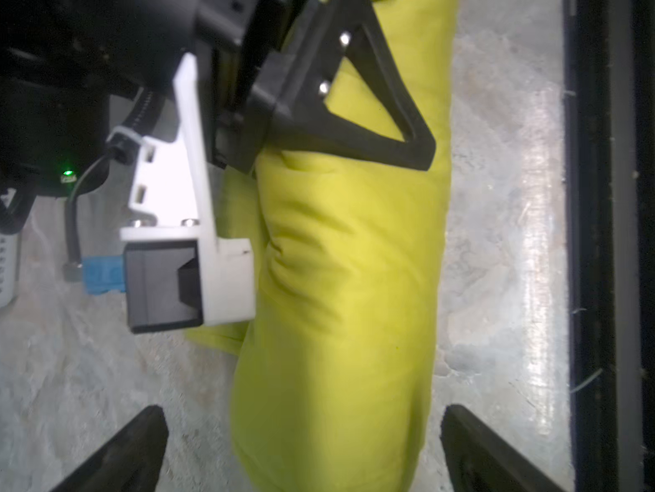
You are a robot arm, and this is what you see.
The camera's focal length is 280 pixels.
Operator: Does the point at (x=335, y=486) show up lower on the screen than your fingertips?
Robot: yes
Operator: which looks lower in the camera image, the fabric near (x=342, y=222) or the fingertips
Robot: the fingertips
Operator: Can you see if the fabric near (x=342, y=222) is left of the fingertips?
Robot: no
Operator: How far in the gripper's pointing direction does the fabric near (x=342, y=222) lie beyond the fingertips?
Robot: ~1.5 inches
